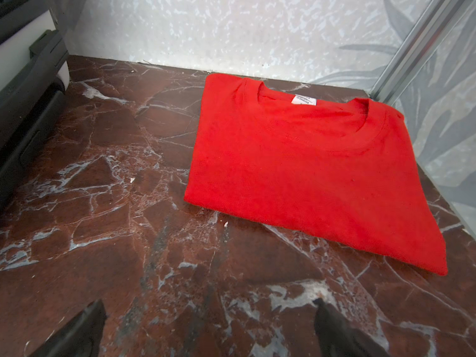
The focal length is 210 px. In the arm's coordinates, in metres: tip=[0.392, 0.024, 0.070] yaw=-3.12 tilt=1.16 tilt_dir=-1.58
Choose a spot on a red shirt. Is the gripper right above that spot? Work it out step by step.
Red shirt: pixel (304, 170)
Where the gripper would land: (197, 335)
Offset right in the image ≈ 0.110 m
Offset up in the image ≈ 0.138 m
Image right, in the arm's axes = (cos(yaw), sin(yaw)) = (cos(-3.12), sin(-3.12)) = (-1.000, -0.022)
Image up, in the arm's axes = (-sin(yaw), cos(yaw)) = (0.022, -1.000)
Move = offset right · image right + offset up · image up = 0.110 · (-1.000, -0.022) + 0.138 · (0.022, -1.000) = (-0.107, -0.140) m
Goal = tip + move = (0.392, 0.024) + (-0.107, -0.140) = (0.285, -0.116) m
Length of the move = √((-0.107)² + (-0.140)²) = 0.176 m
Lined up (within 0.02 m)? 0.176 ≥ 0.02, so no
